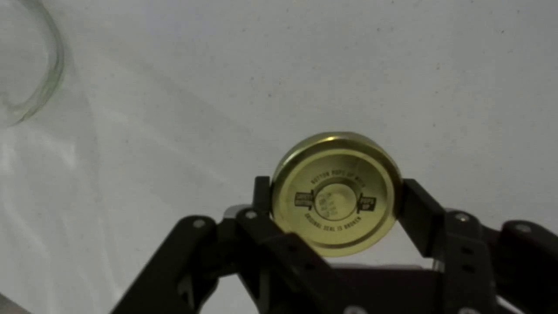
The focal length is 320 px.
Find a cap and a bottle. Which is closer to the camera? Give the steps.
Cap: pixel (344, 237), depth ≈ 16.7 cm
Bottle: pixel (55, 69), depth ≈ 19.3 cm
Compare the depths: 16.7 < 19.3
Answer: cap
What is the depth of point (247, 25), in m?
0.176
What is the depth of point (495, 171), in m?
0.204
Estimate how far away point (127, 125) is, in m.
0.207
